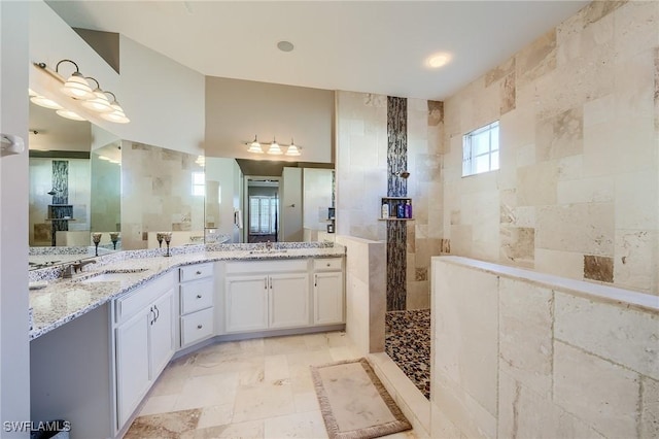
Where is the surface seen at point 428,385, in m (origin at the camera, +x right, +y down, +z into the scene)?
(0.74, 1.23, 1.84)

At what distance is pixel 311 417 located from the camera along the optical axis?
164 centimetres

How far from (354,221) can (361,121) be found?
135cm

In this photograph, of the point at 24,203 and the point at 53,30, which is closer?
the point at 24,203

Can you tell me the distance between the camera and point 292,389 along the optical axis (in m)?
1.92

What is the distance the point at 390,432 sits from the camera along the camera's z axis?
1527 millimetres

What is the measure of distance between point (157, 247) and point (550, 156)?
3888 millimetres

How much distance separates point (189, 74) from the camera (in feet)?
9.24

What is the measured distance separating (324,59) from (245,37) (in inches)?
31.1

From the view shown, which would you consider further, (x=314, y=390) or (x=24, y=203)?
(x=314, y=390)

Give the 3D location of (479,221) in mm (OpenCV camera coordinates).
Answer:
(1834, 19, 3039)

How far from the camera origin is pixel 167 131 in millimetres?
2656

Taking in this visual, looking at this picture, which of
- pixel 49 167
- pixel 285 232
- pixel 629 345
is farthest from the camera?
pixel 285 232

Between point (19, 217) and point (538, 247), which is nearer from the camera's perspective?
point (19, 217)

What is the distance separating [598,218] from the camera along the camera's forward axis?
6.22 ft

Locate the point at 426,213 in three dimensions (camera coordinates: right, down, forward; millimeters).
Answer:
(1416, -82, 3613)

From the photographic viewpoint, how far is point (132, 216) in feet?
7.80

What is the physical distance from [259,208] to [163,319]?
1.54m

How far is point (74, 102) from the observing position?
6.13ft

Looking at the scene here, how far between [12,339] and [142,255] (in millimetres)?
1948

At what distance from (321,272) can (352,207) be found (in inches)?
39.8

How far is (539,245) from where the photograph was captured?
7.64ft

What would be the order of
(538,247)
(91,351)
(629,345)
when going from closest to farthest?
(629,345)
(91,351)
(538,247)
